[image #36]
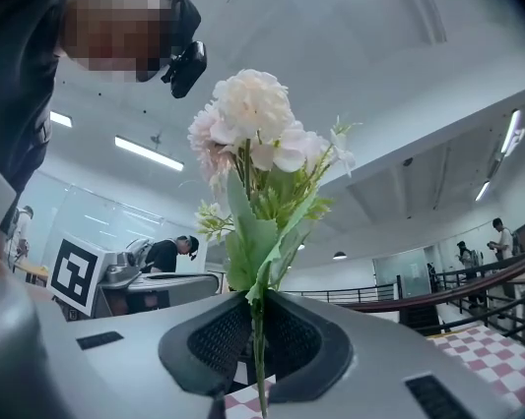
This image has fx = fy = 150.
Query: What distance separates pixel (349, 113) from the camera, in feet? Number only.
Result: 5.0
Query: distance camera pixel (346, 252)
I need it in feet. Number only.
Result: 16.0
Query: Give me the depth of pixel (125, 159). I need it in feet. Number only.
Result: 8.1
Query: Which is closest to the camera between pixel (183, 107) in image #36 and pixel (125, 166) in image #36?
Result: pixel (183, 107) in image #36
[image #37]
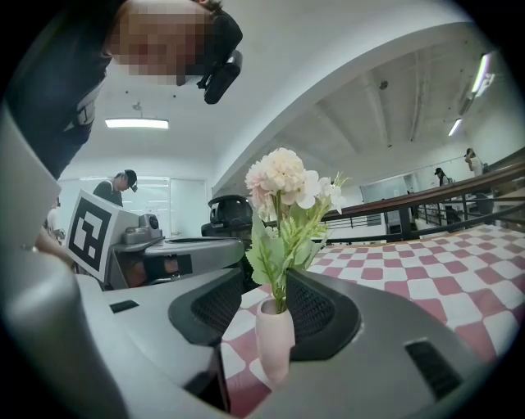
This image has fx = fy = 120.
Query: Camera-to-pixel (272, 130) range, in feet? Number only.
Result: 4.7
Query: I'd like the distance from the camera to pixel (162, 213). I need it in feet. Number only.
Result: 7.8
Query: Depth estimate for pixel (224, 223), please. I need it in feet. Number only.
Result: 2.1
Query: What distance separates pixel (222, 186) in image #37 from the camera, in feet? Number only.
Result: 10.3
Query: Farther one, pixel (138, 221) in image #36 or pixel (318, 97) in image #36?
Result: pixel (138, 221) in image #36
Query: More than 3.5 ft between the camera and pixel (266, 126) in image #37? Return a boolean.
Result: true
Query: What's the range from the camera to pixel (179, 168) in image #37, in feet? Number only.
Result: 9.0
